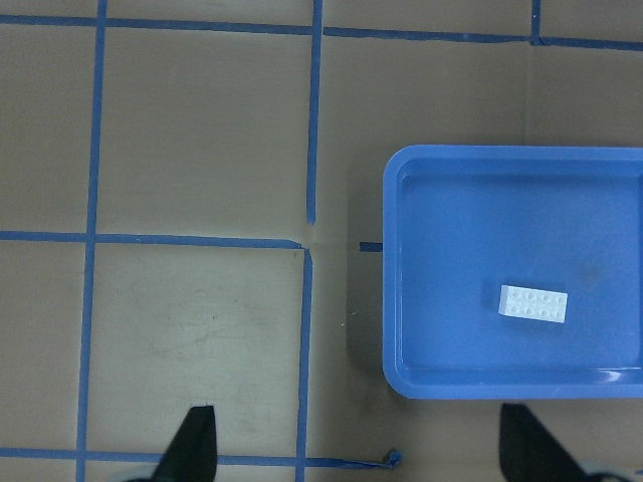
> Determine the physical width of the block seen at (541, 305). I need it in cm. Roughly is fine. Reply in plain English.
Best guess: 3 cm.
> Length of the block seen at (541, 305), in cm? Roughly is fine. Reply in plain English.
I make the block seen at (541, 305) about 7 cm.
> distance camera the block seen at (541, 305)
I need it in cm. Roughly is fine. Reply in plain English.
That's 50 cm.
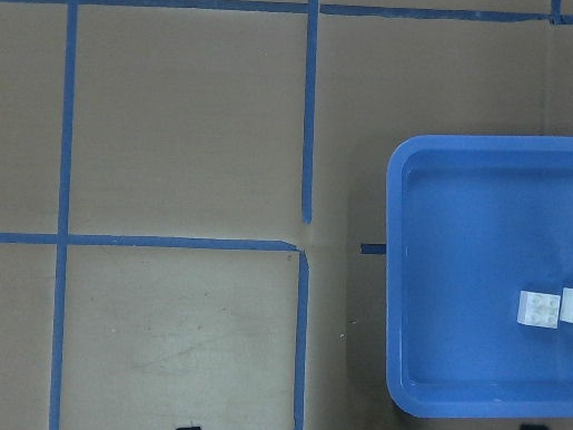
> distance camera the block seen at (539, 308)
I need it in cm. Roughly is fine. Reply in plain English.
That's 50 cm.
